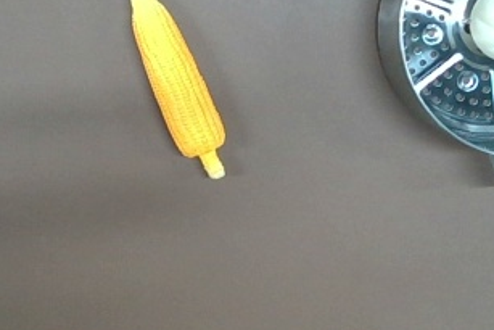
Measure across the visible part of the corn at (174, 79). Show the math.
Actual size ≈ 4.6 cm
Edges: (153, 89), (197, 70)
Apparent size = √((197 - 153)² + (89 - 70)²) = 48 px
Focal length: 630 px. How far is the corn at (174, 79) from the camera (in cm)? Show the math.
Depth = focal length × actual size / apparent size = 630 × 4.6 / 48 = 60.4 cm
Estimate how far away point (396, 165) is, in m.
0.640
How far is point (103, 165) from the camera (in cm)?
64.6
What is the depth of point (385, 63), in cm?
60.5
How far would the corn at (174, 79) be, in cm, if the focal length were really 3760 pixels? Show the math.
Depth = focal length × actual size / apparent size = 3760 × 4.6 / 48 = 360.3 cm
